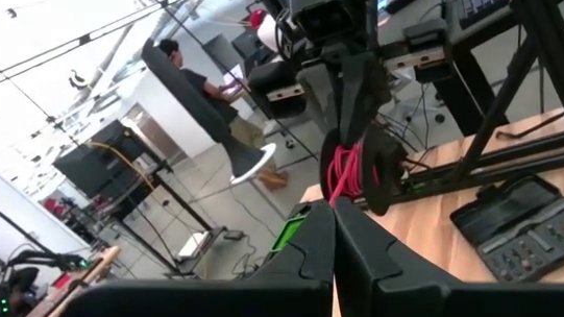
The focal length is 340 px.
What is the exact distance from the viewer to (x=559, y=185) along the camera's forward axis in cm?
52.2

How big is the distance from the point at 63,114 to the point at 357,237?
4.40 m

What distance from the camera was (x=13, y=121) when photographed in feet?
11.42

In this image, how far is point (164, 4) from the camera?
4.46m

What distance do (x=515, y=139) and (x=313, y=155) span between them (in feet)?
9.75

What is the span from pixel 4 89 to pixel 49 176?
941 millimetres

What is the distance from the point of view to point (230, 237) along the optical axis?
3222mm

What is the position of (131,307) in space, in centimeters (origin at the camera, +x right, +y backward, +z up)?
(-1.5, -3.6, -1.5)

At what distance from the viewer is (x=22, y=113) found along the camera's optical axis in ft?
11.57

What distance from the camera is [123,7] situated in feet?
13.56

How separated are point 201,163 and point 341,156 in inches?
190.30

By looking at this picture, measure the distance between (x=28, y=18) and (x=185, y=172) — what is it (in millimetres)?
2456

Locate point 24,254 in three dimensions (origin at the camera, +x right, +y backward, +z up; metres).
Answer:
(-2.079, -2.863, -0.780)

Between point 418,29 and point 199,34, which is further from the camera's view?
point 199,34

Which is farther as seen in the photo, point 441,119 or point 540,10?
point 441,119

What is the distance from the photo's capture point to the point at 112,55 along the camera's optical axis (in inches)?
159.90

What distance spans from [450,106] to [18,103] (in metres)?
4.03

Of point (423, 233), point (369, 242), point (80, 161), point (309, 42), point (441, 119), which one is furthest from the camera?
point (80, 161)

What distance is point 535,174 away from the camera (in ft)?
1.84

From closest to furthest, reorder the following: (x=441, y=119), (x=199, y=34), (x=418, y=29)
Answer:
1. (x=418, y=29)
2. (x=441, y=119)
3. (x=199, y=34)

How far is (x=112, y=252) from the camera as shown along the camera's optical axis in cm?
246.1

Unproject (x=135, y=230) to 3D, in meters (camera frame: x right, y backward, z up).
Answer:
(-1.351, -3.210, -0.668)

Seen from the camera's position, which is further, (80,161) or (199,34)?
(199,34)
